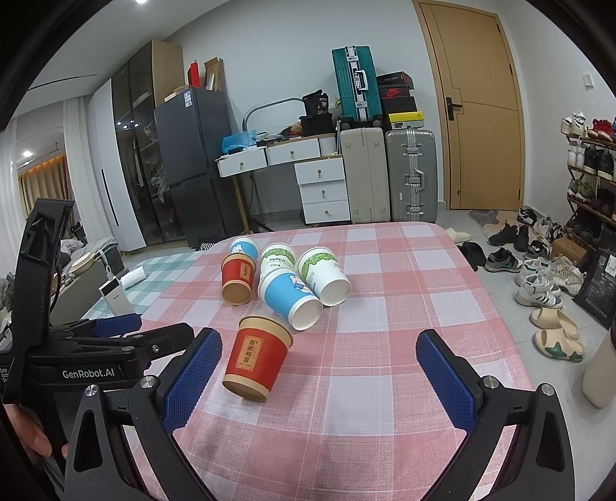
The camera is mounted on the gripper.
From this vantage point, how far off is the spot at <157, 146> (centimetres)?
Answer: 175 centimetres
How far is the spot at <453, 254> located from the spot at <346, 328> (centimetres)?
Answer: 30 centimetres
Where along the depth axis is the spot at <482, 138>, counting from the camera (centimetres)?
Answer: 160 centimetres
